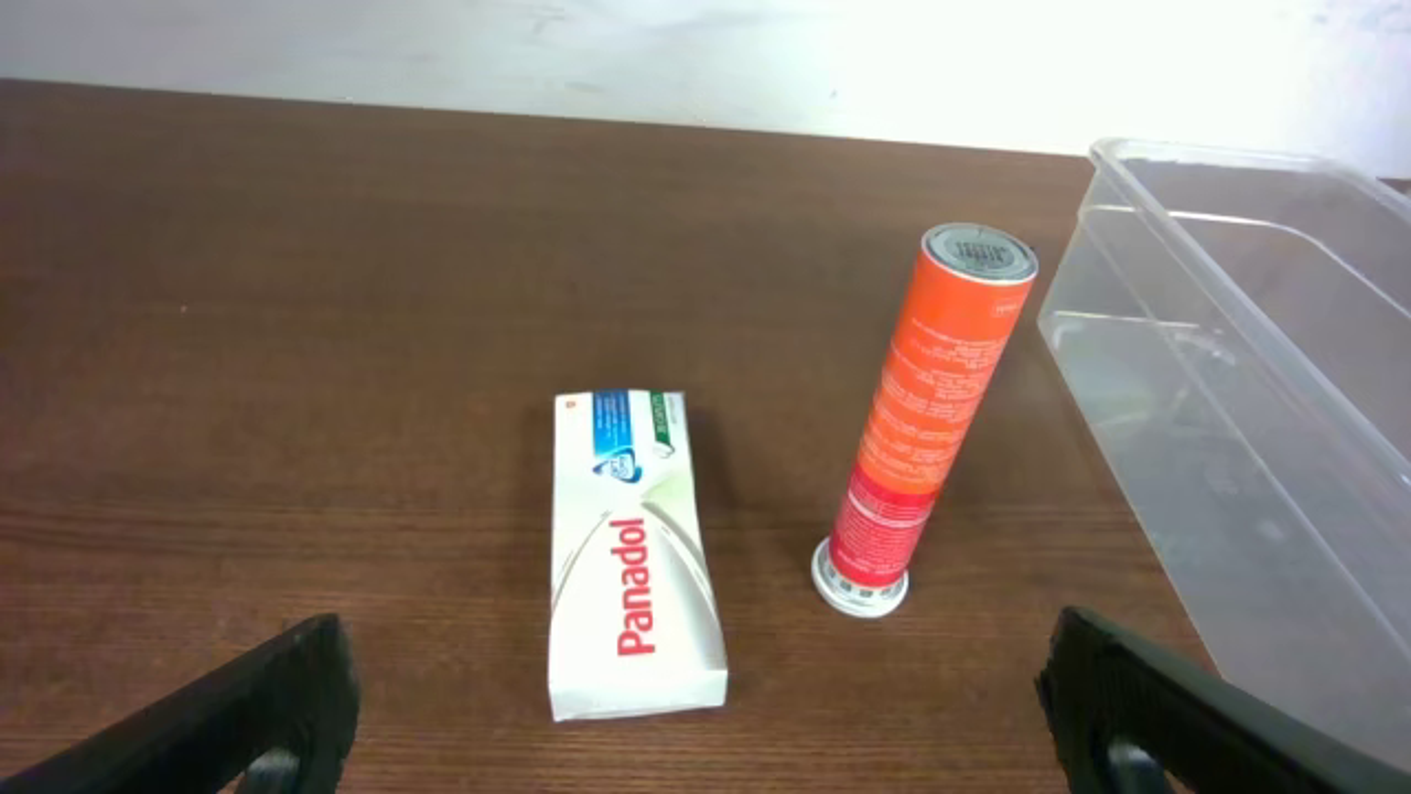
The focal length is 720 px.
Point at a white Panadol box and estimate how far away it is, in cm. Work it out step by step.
Position in the image: (633, 620)
Edges: (553, 557), (701, 549)
Span in pixels = √((701 - 553)² + (557 - 549)²) = 148 px
Actual span ≈ 4.7 cm
Distance = focal length × actual span / span in pixels = 720 × 4.7 / 148 = 22.9 cm
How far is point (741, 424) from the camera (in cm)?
31.9
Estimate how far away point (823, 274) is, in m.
0.418
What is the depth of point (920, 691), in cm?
23.2
